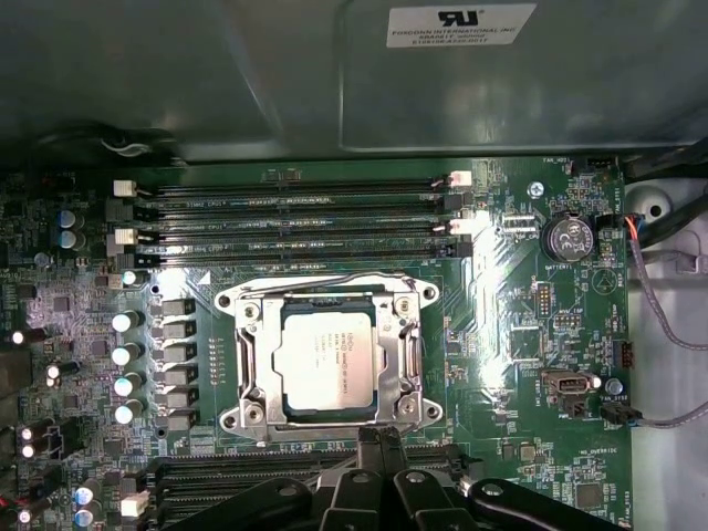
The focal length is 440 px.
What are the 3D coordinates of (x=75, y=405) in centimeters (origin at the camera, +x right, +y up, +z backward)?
(-12.8, -6.2, -19.9)

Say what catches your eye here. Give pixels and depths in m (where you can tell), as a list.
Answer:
- cpu cover [249,354]: 0.197 m
- thin wire lever [346,281]

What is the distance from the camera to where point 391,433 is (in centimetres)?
15.2

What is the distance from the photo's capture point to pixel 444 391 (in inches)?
8.06

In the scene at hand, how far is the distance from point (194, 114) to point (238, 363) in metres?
0.107

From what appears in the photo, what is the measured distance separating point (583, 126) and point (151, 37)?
156 mm

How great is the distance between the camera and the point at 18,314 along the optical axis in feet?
0.651

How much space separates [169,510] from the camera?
0.639ft

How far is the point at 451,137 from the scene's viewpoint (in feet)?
0.598

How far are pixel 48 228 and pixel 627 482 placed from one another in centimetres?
29.8

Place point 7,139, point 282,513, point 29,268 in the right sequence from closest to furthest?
1. point 282,513
2. point 7,139
3. point 29,268

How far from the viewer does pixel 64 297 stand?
199 millimetres

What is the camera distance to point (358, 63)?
0.114 m

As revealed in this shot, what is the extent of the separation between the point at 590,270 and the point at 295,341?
0.468ft

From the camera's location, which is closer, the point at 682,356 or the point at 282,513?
the point at 282,513

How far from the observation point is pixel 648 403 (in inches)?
8.76

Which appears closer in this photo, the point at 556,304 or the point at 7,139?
the point at 7,139

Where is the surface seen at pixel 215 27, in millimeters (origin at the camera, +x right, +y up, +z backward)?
(-31, 54, -96)
